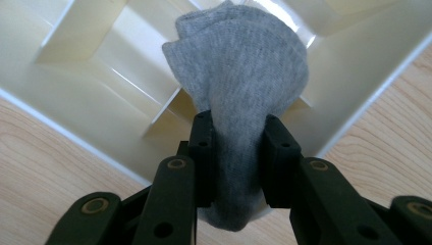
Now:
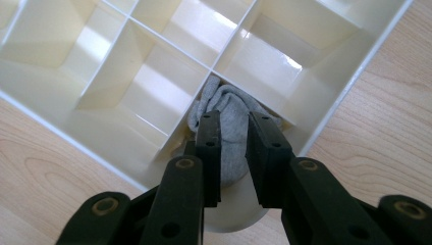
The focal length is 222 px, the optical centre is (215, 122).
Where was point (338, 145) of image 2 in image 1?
hidden
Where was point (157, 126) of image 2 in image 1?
[142, 87]
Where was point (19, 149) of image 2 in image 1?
out of view
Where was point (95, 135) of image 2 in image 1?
[67, 102]
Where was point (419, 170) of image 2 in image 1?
[401, 152]
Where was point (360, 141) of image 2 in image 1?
[356, 120]
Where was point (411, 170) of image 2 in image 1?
[394, 151]
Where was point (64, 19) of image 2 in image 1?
out of view
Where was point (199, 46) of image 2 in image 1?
out of view
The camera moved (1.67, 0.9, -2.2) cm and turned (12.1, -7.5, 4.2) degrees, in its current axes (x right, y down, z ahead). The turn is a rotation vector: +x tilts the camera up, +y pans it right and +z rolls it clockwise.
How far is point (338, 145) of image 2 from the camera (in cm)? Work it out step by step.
Match in image 1: hidden, so can't triangulate
Estimated depth ≈ 17.3 cm
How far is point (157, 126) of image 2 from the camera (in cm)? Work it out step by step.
Match in image 1: (142, 87)
Lens distortion: small
Corrected for the turn = (142, 87) rotated by (-12.1, 7.5, -4.2) degrees = (173, 139)
Parallax in x = 173 - 157 = 16 px
Pixels from centre = 173 - 215 = -42 px
Depth = (focal length × move right - pixels from centre × move ahead) / parallax = (222 × 1.67 - (-42) × (-2.2)) / 16 = (370.74 - 92.4) / 16 = 278.34 / 16 = 17.4 cm
